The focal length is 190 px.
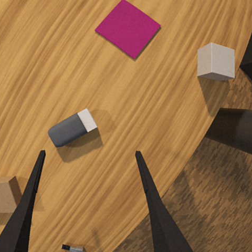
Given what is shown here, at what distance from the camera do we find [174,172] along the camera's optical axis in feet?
0.80

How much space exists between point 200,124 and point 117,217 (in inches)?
6.51

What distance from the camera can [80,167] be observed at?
0.23 metres

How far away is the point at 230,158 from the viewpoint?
51.01 inches

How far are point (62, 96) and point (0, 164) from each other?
127 mm

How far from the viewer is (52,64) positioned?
0.21 metres

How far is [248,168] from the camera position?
1.33 meters

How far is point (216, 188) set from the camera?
1311mm

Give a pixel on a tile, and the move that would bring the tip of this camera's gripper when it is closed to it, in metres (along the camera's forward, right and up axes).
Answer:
[127, 27], offset (0.069, 0.033, 0.139)

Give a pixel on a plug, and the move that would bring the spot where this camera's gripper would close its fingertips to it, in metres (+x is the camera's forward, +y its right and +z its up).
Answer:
[72,128], offset (0.058, -0.032, 0.018)

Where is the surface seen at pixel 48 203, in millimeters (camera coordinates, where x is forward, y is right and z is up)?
(227, -101, -106)

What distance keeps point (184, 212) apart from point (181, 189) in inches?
8.28

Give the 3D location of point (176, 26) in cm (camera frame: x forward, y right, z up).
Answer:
(22.2, 7.1, 12.8)

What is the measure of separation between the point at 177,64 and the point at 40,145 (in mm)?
198

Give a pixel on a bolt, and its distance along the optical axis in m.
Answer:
(72,248), 0.228 m

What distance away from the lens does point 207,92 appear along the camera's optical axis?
23.6 cm

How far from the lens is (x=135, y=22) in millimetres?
212

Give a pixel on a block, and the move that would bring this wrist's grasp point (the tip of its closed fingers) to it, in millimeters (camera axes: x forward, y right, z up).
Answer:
[216,62], offset (53, 133, 91)
